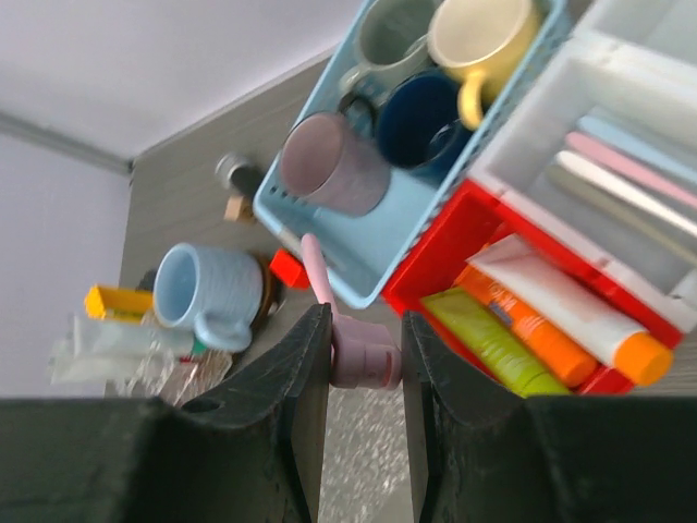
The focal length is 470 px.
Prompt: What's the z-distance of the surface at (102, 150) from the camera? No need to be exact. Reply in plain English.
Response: About 94 cm.

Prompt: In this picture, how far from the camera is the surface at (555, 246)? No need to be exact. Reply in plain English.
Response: 31 cm, roughly.

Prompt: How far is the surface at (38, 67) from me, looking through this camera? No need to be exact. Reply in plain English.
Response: 71 cm from the camera.

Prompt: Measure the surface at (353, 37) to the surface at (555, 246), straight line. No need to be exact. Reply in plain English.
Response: That's roughly 31 cm.

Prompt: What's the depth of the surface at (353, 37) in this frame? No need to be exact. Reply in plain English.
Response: Roughly 48 cm.

